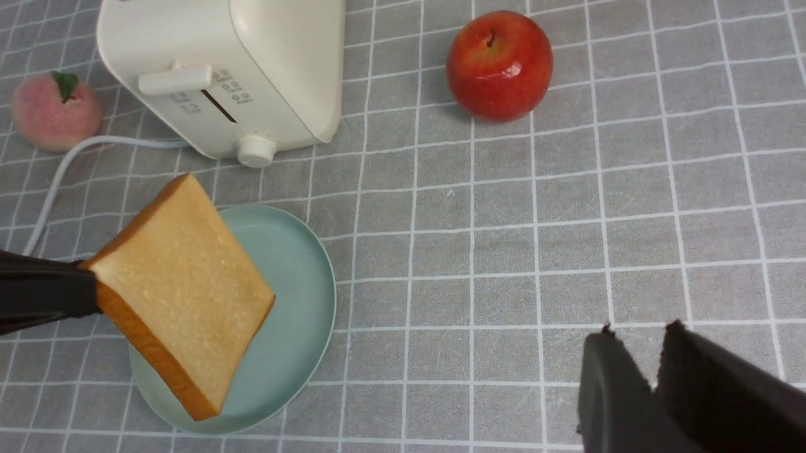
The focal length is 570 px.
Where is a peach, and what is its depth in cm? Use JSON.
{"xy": [53, 116], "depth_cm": 55.1}
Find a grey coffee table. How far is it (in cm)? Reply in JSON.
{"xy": [567, 251], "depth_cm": 41.1}
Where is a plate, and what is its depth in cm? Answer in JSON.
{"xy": [296, 296], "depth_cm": 46.3}
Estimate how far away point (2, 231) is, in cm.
59.1
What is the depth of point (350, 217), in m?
0.477
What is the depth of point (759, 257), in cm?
37.1
